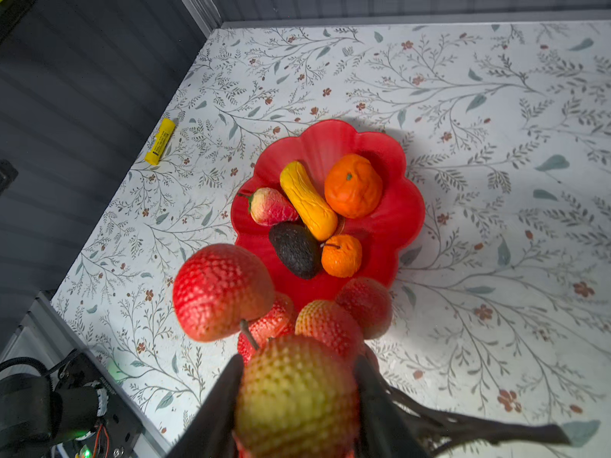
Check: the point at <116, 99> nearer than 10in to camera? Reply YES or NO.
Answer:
NO
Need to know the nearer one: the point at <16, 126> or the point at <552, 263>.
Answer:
the point at <552, 263>
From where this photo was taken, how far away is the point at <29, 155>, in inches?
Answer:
18.4in
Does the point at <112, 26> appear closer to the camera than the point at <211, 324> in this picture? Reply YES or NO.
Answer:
NO
